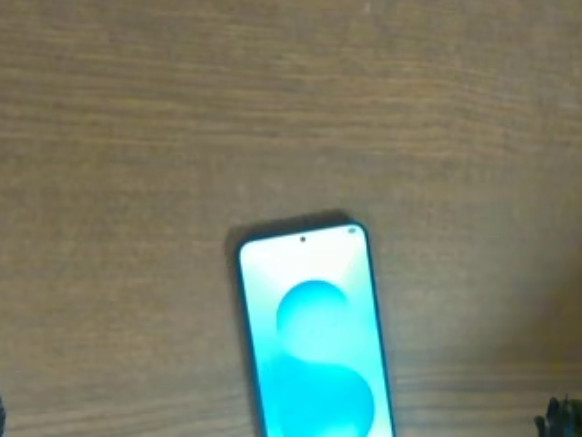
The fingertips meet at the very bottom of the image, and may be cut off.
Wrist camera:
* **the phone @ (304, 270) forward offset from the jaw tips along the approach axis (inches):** 8.0
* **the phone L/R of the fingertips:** right
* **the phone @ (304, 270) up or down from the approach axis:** down
